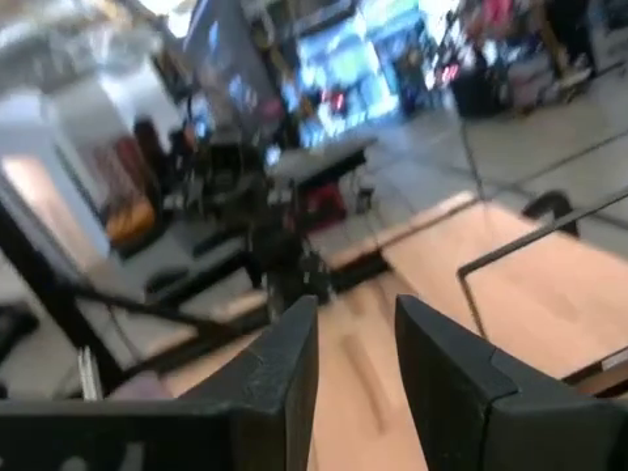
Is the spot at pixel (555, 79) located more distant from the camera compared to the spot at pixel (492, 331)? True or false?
true
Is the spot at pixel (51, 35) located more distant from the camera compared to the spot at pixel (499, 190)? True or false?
true
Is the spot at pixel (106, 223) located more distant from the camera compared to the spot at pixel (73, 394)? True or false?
true
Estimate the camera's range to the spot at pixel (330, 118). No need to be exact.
approx. 4.3 m
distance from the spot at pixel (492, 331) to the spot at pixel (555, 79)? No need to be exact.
approx. 4.2 m
